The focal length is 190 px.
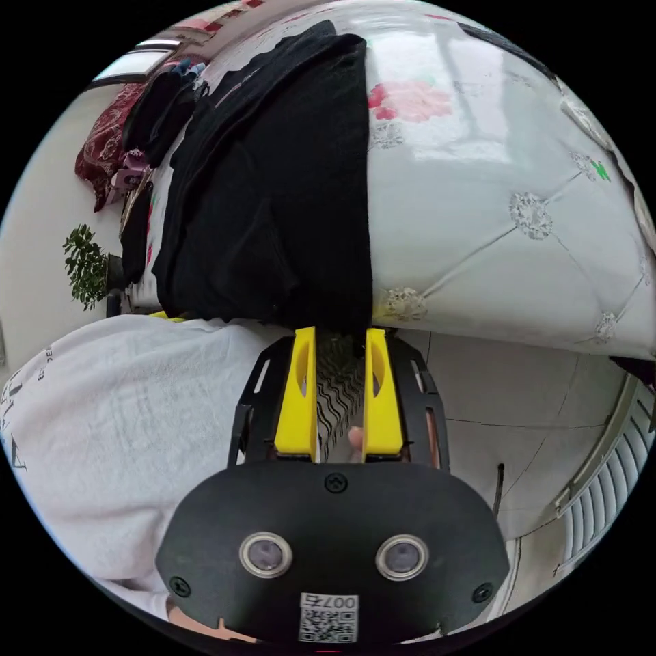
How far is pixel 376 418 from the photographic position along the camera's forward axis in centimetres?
6.7

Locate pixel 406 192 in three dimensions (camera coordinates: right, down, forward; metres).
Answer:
(0.060, -0.105, 0.112)

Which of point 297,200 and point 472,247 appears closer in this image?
point 472,247

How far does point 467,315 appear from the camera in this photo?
12.3cm

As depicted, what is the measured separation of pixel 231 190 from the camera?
0.633ft

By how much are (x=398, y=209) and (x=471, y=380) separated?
1.05 meters

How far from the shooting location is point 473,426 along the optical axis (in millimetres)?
794

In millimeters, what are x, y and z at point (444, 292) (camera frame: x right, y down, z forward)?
(87, -30, 124)

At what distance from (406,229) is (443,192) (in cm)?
4.1

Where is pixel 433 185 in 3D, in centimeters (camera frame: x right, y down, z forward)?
(7.8, -10.8, 10.1)

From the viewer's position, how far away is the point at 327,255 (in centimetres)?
15.3

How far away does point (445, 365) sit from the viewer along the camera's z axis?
0.88 m

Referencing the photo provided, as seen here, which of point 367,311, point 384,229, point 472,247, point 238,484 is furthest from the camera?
point 367,311

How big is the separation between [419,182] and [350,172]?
2.20 inches

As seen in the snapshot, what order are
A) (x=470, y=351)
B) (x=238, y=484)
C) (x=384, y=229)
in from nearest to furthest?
1. (x=238, y=484)
2. (x=384, y=229)
3. (x=470, y=351)

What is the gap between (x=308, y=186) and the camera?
0.14m

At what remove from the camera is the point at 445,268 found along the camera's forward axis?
0.12 meters

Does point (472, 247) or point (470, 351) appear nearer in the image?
point (472, 247)

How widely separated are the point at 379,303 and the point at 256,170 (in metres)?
0.21

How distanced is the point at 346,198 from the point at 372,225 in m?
0.03

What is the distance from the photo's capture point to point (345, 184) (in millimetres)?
128

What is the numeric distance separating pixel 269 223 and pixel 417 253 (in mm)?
143
